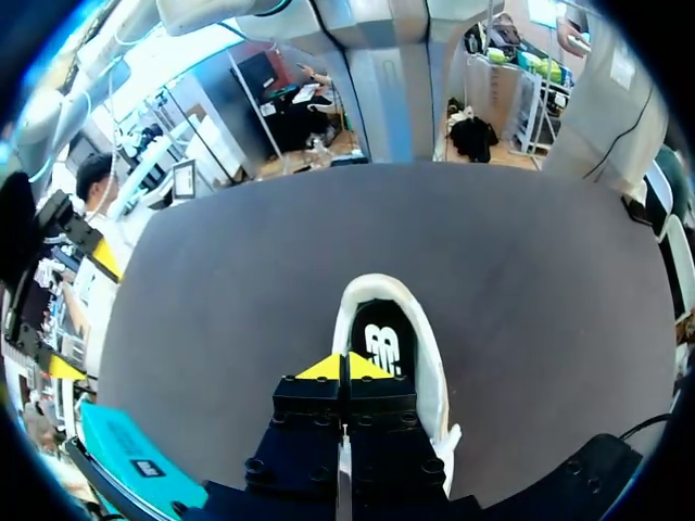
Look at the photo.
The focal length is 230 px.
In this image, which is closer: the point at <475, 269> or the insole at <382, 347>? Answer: the insole at <382, 347>
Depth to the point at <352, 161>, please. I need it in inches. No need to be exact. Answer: around 43 inches
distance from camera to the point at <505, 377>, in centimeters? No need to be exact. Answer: around 20 centimeters
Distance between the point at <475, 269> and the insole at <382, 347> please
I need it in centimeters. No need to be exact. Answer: around 18 centimeters
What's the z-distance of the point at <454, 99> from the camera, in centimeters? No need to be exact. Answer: around 169 centimeters
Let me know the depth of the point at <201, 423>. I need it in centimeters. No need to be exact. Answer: around 25 centimeters
